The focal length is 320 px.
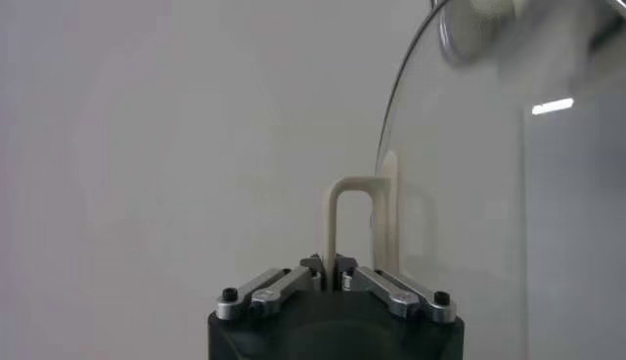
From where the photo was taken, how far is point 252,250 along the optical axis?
22.46 inches

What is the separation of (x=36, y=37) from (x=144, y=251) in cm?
45.7

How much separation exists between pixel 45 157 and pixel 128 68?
0.225 metres

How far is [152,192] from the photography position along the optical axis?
58.5cm

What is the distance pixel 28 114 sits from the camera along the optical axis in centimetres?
59.5

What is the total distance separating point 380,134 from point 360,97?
0.248 ft

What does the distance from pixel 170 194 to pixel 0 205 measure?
1.037 ft

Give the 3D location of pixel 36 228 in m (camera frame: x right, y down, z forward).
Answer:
(-0.509, 0.086, 0.583)

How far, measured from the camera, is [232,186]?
580 mm

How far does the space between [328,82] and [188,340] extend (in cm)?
52.4

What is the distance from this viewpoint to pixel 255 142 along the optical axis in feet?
1.915

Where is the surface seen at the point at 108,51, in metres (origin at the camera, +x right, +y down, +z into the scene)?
(-0.390, -0.245, 0.602)

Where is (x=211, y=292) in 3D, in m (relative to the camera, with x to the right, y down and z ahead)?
(-0.182, 0.197, 0.568)

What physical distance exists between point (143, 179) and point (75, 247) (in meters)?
0.172

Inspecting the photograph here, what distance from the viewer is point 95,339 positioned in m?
0.569

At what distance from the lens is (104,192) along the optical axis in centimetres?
58.7

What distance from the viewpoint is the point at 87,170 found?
589mm

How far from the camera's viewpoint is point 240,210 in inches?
22.68
